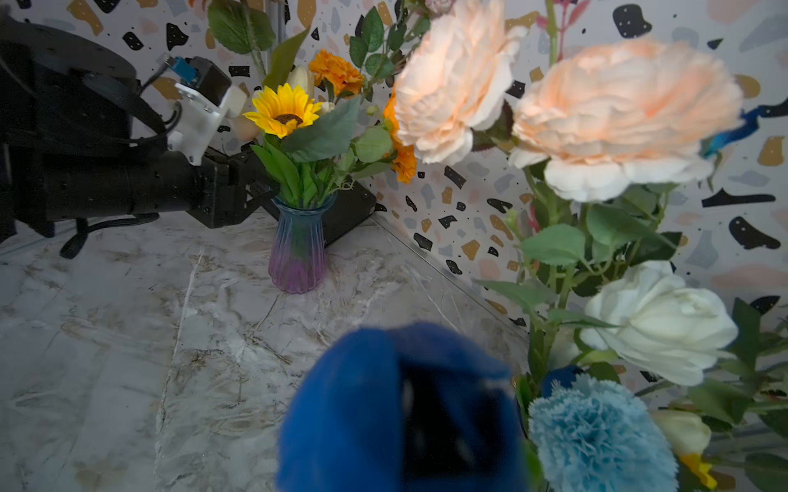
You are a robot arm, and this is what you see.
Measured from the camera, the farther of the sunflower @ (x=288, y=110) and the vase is the vase.
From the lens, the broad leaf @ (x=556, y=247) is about 16.8 cm away.
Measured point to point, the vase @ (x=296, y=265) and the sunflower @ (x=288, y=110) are 24.4 cm apart.
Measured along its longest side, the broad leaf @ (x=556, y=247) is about 3.7 cm.
